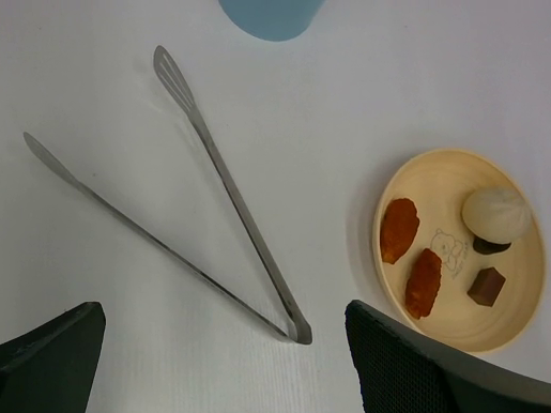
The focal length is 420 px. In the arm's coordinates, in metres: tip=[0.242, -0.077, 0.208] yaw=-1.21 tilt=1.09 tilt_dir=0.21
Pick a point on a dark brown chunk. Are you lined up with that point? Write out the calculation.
Dark brown chunk: at (487, 286)
Spot straight below the gripper: (156, 328)
Offset right in the picture ≈ 0.316 m
Offset up in the picture ≈ 0.042 m
Picture right, in the arm's axes = (cos(yaw), sin(yaw)) = (cos(-1.21), sin(-1.21)) = (0.353, -0.936)
Picture up, in the arm's axes = (-sin(yaw), cos(yaw)) = (0.936, 0.353)
Move = offset right · picture right + offset up · picture up = 0.316 · (0.353, -0.936) + 0.042 · (0.936, 0.353) = (0.151, -0.281) m
Goal = tip + move = (0.242, -0.077) + (0.151, -0.281) = (0.393, -0.358) m
Distance to move = √(0.151² + (-0.281)²) = 0.319 m
Lined up (within 0.02 m)? 0.319 ≥ 0.02, so no
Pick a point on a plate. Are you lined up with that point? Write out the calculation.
Plate: at (440, 177)
Spot straight below the gripper: (156, 328)
Offset right in the picture ≈ 0.281 m
Offset up in the picture ≈ 0.153 m
Picture right, in the arm's axes = (cos(yaw), sin(yaw)) = (cos(-1.21), sin(-1.21)) = (0.353, -0.936)
Picture up, in the arm's axes = (-sin(yaw), cos(yaw)) = (0.936, 0.353)
Move = offset right · picture right + offset up · picture up = 0.281 · (0.353, -0.936) + 0.153 · (0.936, 0.353) = (0.242, -0.209) m
Goal = tip + move = (0.242, -0.077) + (0.242, -0.209) = (0.484, -0.286) m
Distance to move = √(0.242² + (-0.209)²) = 0.320 m
Lined up (within 0.02 m)? 0.320 ≥ 0.02, so no
